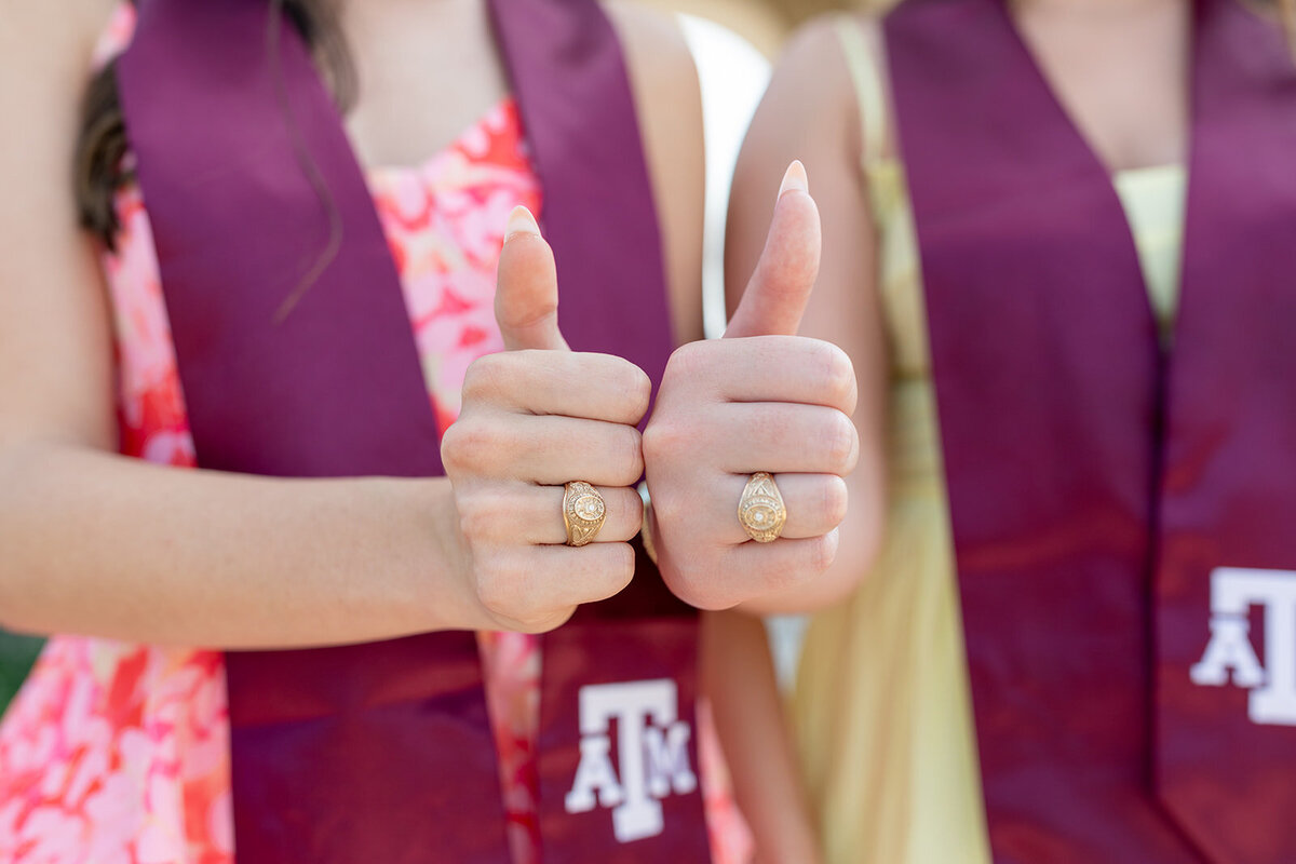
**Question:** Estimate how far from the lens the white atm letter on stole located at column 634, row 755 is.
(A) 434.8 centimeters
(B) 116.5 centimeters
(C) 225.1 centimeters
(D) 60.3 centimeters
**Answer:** D

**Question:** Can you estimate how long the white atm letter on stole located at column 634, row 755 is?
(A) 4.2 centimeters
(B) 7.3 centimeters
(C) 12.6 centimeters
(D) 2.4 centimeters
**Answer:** B

